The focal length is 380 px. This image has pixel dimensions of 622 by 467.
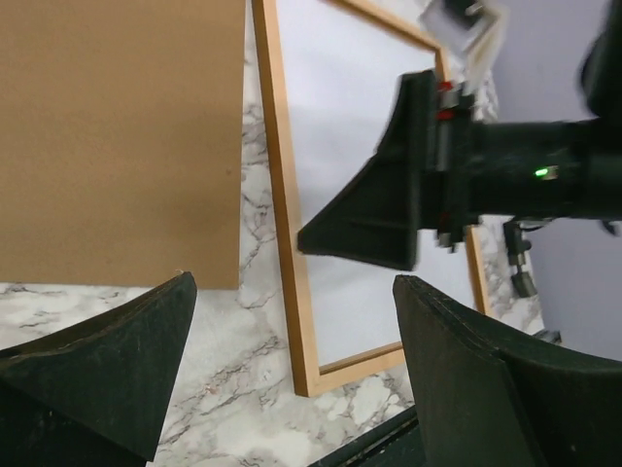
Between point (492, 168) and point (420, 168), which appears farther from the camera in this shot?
point (492, 168)

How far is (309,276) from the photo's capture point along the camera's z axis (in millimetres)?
370

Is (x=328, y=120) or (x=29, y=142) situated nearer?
(x=29, y=142)

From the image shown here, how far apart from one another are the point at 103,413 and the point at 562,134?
0.775ft

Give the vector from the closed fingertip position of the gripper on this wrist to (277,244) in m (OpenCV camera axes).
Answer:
(-0.027, -0.013, 0.204)

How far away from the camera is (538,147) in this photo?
0.671 feet

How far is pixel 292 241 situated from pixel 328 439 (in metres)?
0.19

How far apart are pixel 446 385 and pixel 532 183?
155 mm

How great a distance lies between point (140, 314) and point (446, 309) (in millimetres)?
83

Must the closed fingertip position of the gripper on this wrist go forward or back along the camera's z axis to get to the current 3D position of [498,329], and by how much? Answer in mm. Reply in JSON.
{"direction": "back", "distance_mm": 57}

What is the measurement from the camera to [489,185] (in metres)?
0.22

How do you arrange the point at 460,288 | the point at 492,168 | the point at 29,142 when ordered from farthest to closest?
1. the point at 460,288
2. the point at 29,142
3. the point at 492,168

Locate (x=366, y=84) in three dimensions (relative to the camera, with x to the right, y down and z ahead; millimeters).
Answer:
(67, -194, 477)

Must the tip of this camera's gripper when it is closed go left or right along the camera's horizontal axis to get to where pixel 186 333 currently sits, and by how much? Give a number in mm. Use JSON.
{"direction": "left", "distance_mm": 40}

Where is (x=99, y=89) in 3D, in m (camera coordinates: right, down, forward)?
(-0.156, -0.108, 0.274)

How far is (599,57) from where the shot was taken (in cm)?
17.0

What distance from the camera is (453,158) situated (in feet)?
0.70

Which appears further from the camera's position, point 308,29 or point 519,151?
point 308,29

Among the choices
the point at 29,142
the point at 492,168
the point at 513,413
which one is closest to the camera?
the point at 513,413

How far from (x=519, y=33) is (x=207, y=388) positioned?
2.619 feet

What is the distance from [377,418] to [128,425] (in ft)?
1.16

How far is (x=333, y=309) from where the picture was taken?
0.38 metres

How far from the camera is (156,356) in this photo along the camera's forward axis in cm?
11.1

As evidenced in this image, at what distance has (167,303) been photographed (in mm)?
120

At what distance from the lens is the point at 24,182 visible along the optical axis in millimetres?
238

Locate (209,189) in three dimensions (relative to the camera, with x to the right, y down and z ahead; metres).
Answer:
(-0.087, -0.041, 0.317)

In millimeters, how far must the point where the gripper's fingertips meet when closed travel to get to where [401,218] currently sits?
83
